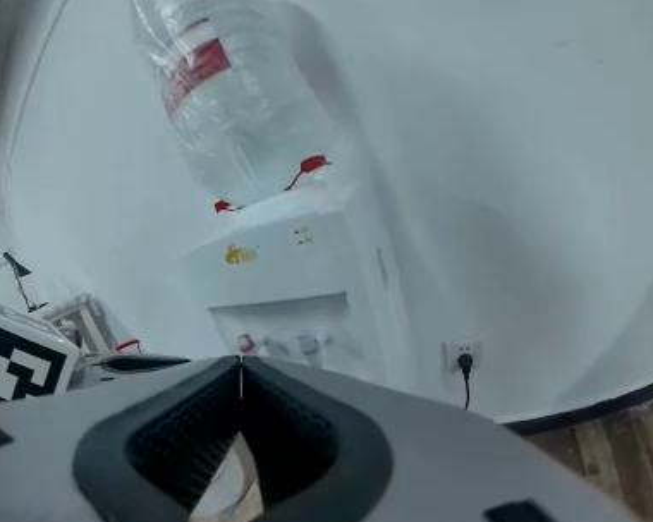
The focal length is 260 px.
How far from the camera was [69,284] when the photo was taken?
1140mm

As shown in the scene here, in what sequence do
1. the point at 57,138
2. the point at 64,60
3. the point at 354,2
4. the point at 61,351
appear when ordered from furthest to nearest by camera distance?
the point at 57,138
the point at 64,60
the point at 354,2
the point at 61,351

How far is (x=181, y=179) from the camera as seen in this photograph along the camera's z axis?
0.61 meters

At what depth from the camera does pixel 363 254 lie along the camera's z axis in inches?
12.05

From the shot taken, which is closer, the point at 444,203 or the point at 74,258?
the point at 444,203

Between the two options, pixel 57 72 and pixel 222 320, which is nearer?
pixel 222 320

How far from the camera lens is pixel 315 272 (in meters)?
0.30

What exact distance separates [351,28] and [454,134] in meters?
0.27

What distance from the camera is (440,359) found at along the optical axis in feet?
2.00

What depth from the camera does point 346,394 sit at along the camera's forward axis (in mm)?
86

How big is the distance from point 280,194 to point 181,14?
1.062 ft

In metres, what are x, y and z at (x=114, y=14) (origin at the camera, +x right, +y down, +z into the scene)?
(-0.622, -0.794, 0.415)

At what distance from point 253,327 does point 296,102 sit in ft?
1.17

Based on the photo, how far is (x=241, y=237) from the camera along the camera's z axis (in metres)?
0.32

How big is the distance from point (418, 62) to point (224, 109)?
349 mm

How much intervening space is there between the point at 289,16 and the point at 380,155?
1.114ft

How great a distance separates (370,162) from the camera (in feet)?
1.59

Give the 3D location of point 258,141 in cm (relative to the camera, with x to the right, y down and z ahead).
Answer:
(-9.0, -17.0, 33.5)

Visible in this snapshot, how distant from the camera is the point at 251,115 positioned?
313mm

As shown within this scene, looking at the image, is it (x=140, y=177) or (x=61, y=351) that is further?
(x=140, y=177)

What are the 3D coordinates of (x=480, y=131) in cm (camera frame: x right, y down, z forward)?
(27.9, -21.1, 41.5)

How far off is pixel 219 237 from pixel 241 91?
0.682 ft

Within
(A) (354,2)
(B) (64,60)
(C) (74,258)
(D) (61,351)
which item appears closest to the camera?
(D) (61,351)
